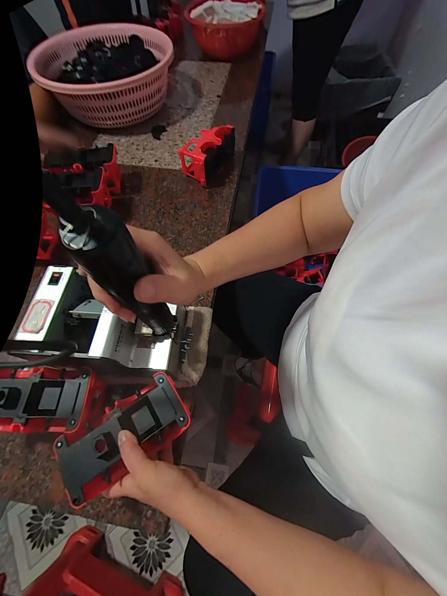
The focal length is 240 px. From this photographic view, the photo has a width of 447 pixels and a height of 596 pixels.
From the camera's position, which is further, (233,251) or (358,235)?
(233,251)

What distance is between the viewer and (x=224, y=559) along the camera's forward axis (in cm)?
24.0

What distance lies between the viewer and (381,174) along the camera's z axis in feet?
0.631

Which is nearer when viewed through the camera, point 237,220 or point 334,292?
point 334,292

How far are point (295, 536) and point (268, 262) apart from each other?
312 millimetres

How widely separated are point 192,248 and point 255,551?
0.475 m

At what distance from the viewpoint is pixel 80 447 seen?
0.278m

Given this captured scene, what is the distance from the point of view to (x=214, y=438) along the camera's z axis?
3.099 feet

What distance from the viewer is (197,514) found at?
9.90 inches

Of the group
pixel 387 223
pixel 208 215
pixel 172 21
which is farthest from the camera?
pixel 172 21

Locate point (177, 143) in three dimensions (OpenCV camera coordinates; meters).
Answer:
(-0.136, -0.456, 0.697)

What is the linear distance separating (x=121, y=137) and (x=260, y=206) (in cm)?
62.3

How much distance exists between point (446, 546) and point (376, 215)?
8.39 inches

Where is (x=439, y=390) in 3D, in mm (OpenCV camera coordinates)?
(131, 56, 144)

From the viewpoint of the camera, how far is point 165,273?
208mm

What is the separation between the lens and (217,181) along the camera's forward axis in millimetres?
615

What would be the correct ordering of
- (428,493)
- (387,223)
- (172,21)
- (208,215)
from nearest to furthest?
1. (428,493)
2. (387,223)
3. (208,215)
4. (172,21)

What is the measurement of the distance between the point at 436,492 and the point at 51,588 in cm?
94.3

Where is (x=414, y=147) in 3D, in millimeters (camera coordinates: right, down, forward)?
(134, -106, 166)

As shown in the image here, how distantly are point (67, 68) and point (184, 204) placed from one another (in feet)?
1.613

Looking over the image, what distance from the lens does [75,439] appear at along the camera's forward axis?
0.931 feet

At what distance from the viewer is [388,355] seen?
0.559 feet
